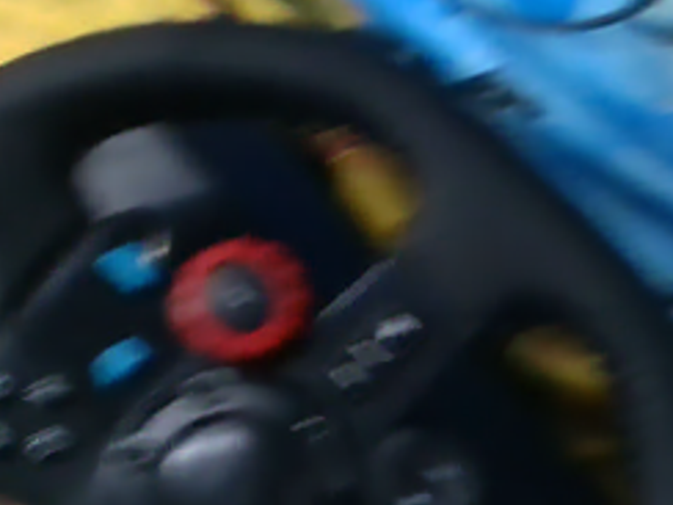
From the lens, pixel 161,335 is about 13.3in away.
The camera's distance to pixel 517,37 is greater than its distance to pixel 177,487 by 4.0in.
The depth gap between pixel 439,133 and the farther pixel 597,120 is 3.3in.
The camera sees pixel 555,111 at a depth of 16.8in.
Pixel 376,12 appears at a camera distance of 18.1in.
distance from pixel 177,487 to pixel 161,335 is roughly 1.6in
